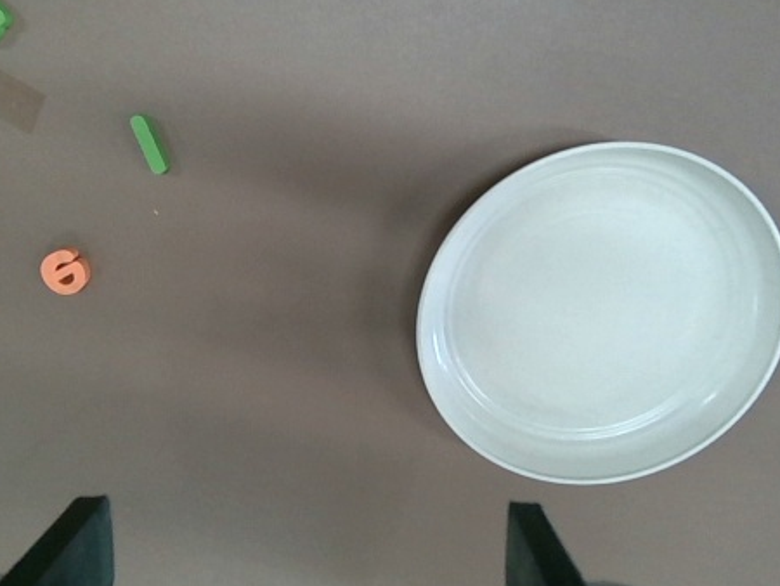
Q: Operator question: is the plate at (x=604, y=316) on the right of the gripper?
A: yes
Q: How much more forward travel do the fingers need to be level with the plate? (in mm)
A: 214 millimeters
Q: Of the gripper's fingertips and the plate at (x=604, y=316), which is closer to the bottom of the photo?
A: the gripper's fingertips
